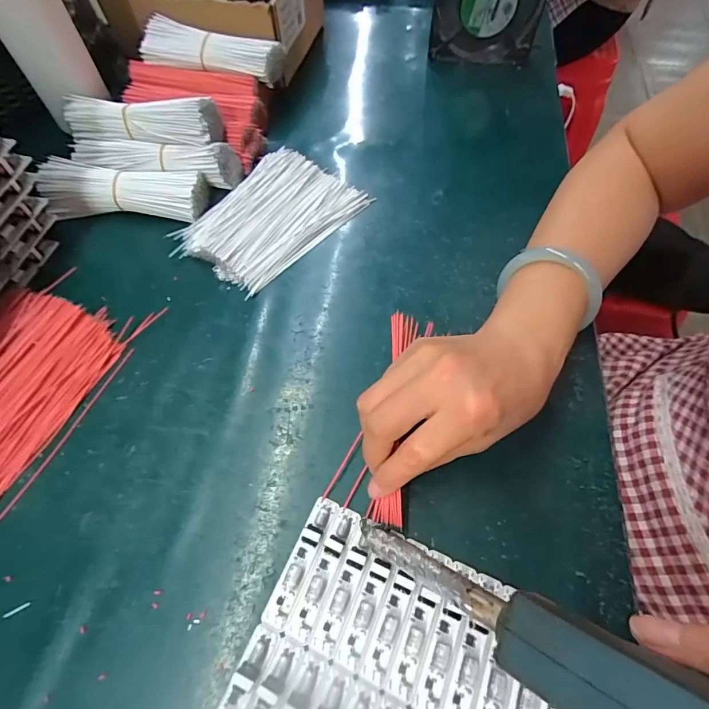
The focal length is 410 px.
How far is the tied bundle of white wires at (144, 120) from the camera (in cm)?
38.5
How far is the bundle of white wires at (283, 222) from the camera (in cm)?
37.7
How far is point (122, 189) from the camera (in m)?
0.363
